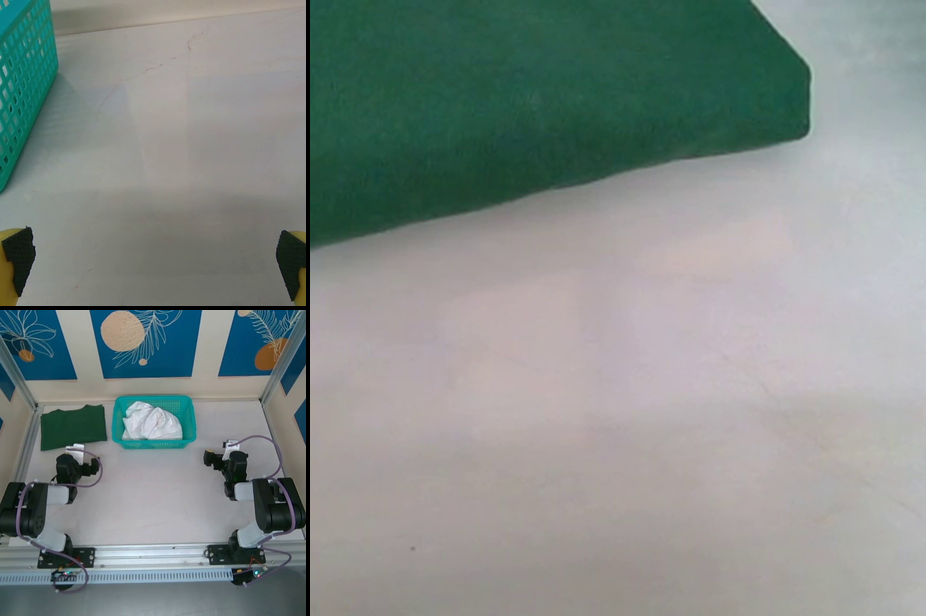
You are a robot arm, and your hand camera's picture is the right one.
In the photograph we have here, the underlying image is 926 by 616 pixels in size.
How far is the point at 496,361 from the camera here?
18.1 centimetres

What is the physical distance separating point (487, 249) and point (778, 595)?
97 mm

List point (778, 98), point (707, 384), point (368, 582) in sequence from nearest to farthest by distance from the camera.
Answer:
point (368, 582)
point (707, 384)
point (778, 98)

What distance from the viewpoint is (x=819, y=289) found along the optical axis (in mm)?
194

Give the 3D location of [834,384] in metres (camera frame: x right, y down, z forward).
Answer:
(0.044, 0.015, 0.180)

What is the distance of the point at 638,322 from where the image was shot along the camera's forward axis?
0.616ft

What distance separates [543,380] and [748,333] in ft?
0.148

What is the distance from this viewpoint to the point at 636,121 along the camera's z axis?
0.197 m

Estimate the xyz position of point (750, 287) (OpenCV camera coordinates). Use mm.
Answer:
(29, -5, 194)

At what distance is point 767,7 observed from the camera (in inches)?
9.94

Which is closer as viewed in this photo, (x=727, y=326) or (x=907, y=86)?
(x=727, y=326)

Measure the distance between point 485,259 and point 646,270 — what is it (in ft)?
0.123

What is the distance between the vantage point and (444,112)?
19.0 centimetres

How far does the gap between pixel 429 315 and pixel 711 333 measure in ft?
0.204

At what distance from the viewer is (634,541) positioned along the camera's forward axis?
6.31 inches

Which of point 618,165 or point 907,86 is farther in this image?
point 907,86

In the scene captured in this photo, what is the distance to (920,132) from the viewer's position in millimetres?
222

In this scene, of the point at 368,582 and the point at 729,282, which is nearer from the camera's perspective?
the point at 368,582

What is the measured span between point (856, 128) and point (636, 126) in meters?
0.063

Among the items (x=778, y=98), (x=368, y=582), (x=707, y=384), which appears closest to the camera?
(x=368, y=582)

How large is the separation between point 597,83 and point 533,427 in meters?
0.084

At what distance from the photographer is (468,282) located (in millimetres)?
193

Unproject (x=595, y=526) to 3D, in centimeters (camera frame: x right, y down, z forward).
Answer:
(-0.5, 4.1, 16.2)
